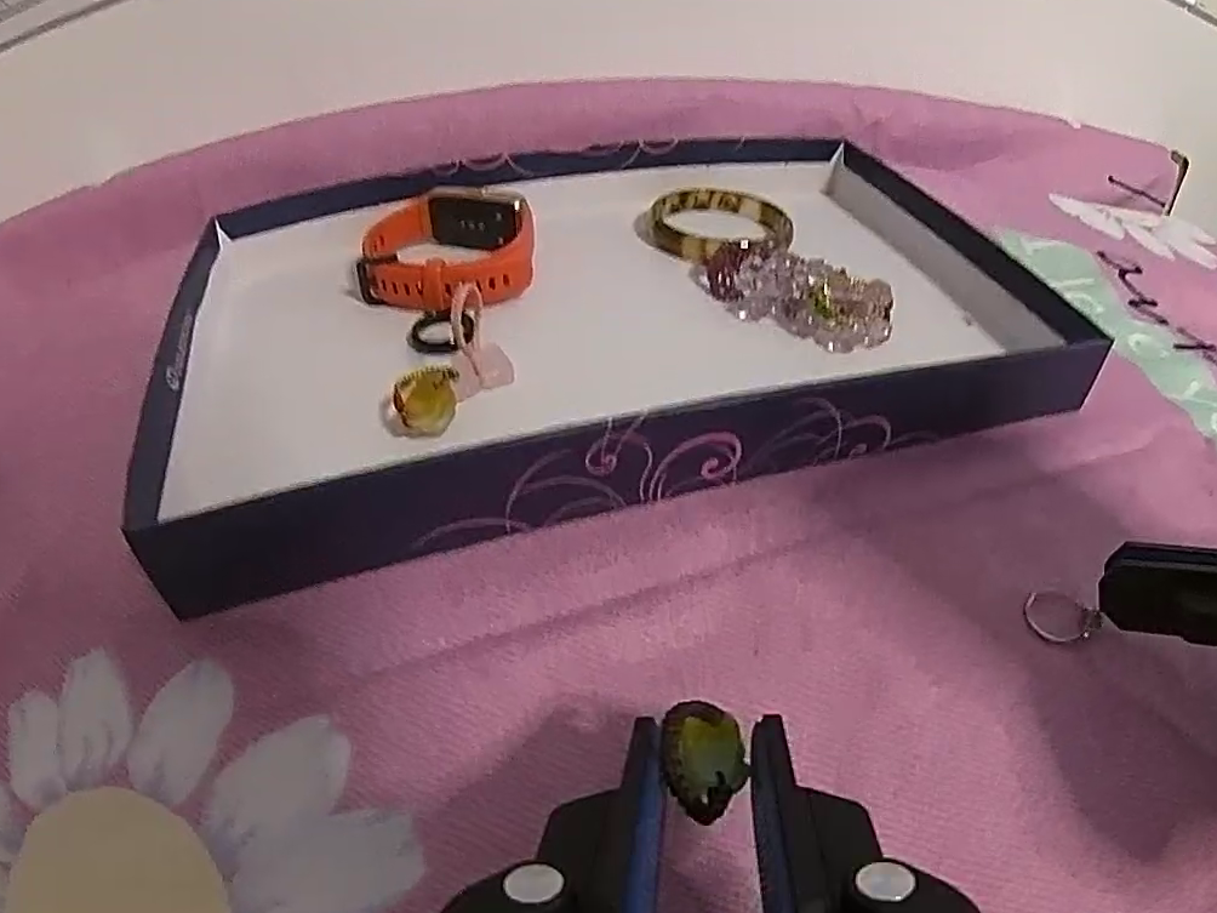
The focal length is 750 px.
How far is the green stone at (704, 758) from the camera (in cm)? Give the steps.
Physical span ≈ 2.2 cm
Opposite edges: (697, 701), (712, 822)
Apparent span = √((712 − 697)² + (822 − 701)²) = 122 px
Distance from the camera = focal length × physical span ÷ apparent span = 750 × 2.2 ÷ 122 = 13.5 cm
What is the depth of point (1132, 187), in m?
0.507
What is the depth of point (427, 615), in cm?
16.4
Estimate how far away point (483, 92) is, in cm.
32.1
